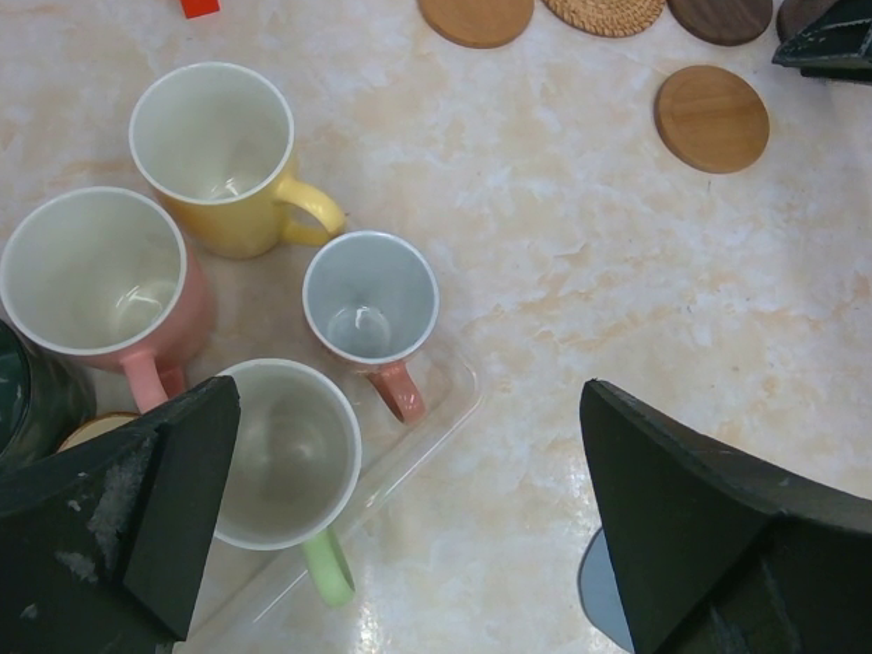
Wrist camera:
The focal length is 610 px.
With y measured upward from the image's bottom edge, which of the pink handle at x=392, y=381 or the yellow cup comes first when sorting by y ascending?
the pink handle
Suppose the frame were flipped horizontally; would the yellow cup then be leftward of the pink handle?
no
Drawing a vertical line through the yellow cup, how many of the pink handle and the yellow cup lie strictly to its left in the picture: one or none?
none
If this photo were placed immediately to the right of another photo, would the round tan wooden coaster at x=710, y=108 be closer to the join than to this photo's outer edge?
no
